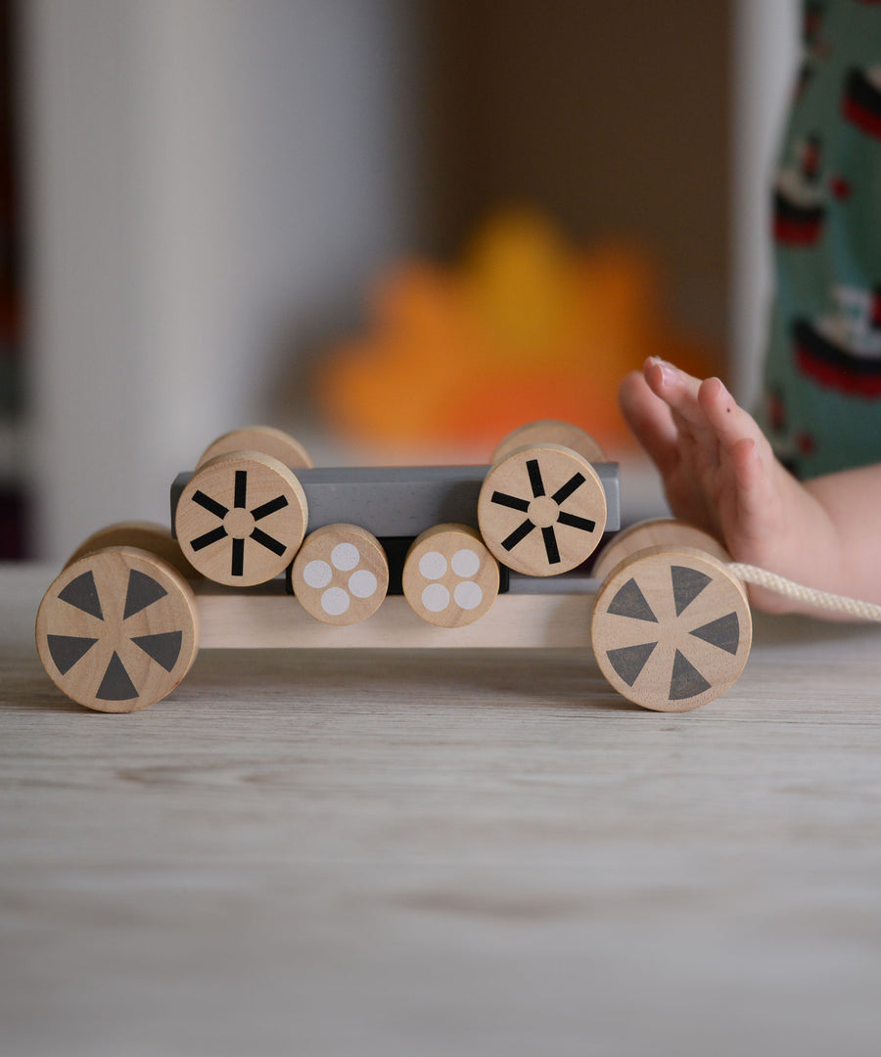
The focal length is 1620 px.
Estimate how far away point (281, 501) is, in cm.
57.0
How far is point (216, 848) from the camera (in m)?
0.47
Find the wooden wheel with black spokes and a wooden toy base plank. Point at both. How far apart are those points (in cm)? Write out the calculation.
Wooden wheel with black spokes: at (241, 518), depth ≈ 57.0 cm
Wooden toy base plank: at (386, 622), depth ≈ 59.3 cm
Offset in the image plane ≈ 6.3 cm
Depth offset = 59.3 - 57.0 = 2.3 cm
Distance = √(offset in the image plane² + depth offset²) = √(6.3² + 2.3²) = 6.7 cm
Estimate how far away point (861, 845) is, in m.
0.46
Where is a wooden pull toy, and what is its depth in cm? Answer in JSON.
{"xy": [404, 574], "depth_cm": 57.8}
